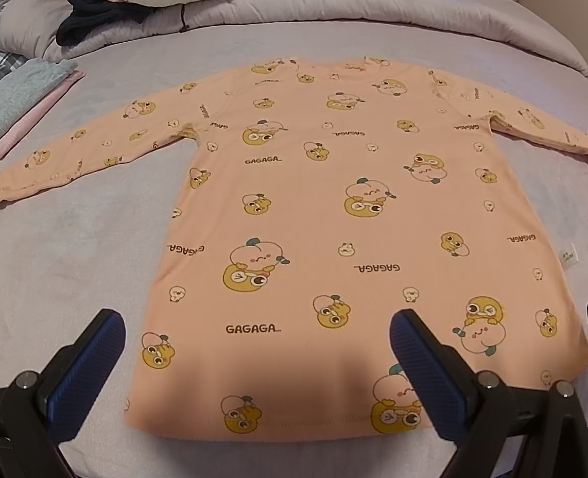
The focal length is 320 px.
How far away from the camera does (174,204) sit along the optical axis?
0.877ft

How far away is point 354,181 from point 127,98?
357mm

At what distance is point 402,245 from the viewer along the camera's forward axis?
23.2 centimetres

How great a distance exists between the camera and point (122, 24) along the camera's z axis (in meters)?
0.513

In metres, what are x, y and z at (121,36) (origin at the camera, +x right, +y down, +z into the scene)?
(-0.378, -0.458, 0.533)

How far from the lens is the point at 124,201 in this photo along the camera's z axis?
0.272m

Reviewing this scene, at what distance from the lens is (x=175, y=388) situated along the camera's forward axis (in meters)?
0.177

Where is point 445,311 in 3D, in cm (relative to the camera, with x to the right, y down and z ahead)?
(10.6, 5.0, 20.0)

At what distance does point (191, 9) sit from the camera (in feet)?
1.667

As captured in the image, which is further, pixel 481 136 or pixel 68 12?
pixel 68 12

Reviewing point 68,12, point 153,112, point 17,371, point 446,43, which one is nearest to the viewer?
point 17,371

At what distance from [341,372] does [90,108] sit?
1.606ft

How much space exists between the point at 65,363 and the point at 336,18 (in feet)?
2.126

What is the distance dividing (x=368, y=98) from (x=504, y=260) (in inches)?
9.45

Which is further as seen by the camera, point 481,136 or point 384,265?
point 481,136

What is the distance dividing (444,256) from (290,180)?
0.472 feet

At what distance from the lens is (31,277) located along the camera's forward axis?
22.3cm

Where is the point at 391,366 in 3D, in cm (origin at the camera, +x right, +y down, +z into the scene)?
(6.2, 7.9, 18.2)

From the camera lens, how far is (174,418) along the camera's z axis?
0.165m

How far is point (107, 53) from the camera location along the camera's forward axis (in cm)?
52.3

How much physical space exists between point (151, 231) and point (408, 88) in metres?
0.346

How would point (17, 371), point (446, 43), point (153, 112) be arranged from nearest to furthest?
1. point (17, 371)
2. point (153, 112)
3. point (446, 43)

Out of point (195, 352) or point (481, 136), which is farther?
point (481, 136)
